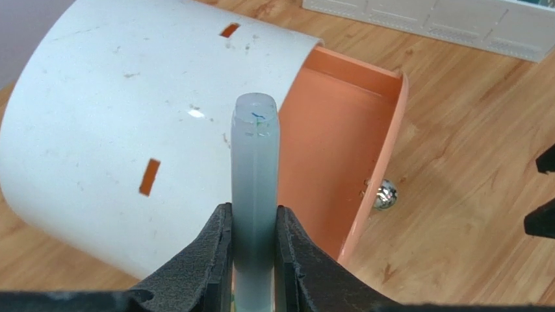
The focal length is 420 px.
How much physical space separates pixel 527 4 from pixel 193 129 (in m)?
0.447

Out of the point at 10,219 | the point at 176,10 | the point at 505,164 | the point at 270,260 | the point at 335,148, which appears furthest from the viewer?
the point at 505,164

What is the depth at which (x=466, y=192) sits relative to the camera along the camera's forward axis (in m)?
0.506

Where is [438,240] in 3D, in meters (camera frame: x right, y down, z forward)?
(0.183, 0.096, 0.484)

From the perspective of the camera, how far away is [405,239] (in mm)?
483

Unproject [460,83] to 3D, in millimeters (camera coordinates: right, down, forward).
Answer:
(237, -95, 561)

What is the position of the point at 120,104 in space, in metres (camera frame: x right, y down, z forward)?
(-0.095, -0.031, 0.252)

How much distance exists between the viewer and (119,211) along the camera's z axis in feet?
0.831

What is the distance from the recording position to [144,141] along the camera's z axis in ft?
0.811

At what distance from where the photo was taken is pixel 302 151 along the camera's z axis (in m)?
0.315

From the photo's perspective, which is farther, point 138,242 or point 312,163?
point 312,163

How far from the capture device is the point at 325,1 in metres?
0.573

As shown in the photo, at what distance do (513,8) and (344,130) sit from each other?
0.326 meters

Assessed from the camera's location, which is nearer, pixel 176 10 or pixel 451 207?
pixel 176 10

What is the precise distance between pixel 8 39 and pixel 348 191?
451 mm

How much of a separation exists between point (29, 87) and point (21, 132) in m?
0.029

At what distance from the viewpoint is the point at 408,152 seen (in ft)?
1.709

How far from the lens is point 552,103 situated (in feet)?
1.822

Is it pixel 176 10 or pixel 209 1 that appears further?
pixel 209 1

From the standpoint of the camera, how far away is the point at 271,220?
13.3cm

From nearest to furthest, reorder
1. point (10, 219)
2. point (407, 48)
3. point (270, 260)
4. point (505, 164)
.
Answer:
point (270, 260) → point (10, 219) → point (505, 164) → point (407, 48)

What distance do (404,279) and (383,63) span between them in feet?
0.909

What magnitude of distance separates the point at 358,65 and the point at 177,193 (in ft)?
0.550
